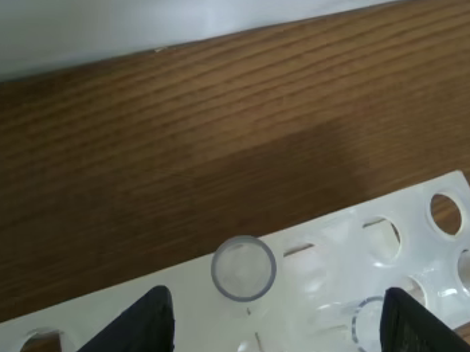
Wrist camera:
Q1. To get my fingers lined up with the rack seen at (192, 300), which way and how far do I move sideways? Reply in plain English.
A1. It's 2.8cm left.

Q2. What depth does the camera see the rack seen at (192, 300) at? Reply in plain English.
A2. About 14.3cm from the camera.

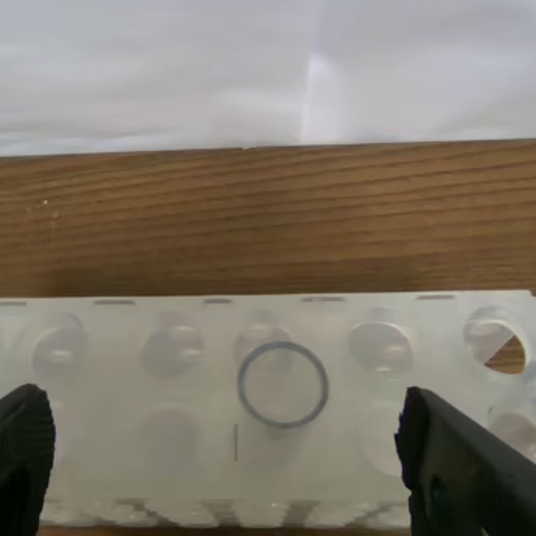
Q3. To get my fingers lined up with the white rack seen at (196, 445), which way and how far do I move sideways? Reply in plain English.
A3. It's 0.9cm left.

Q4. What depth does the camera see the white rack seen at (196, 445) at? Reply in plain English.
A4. About 12.9cm from the camera.

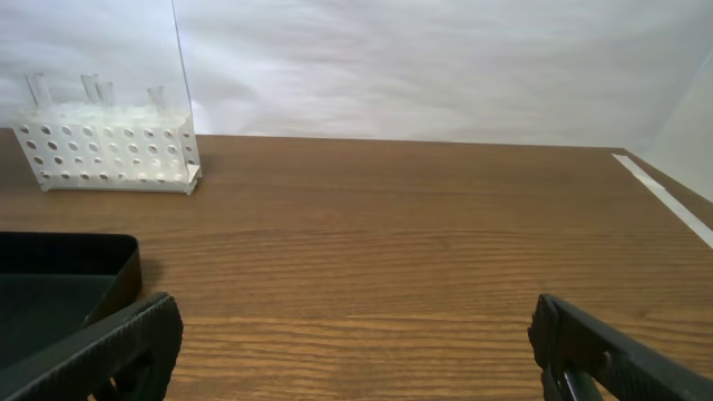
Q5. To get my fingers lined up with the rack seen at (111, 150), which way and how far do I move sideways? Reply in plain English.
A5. It's 29.8cm left.

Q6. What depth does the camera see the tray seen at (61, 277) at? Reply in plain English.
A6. About 32.0cm from the camera.

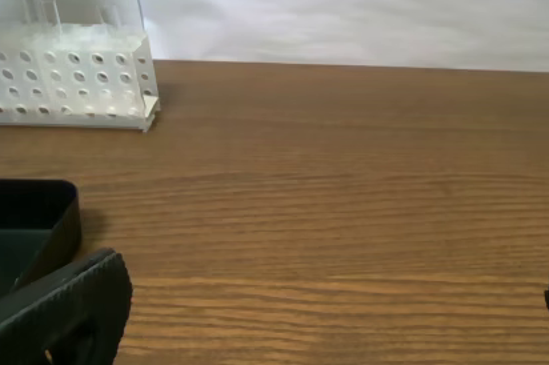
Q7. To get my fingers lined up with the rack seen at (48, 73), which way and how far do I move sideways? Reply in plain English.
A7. It's 29.6cm left.

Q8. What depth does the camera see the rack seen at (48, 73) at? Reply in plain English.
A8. About 40.9cm from the camera.

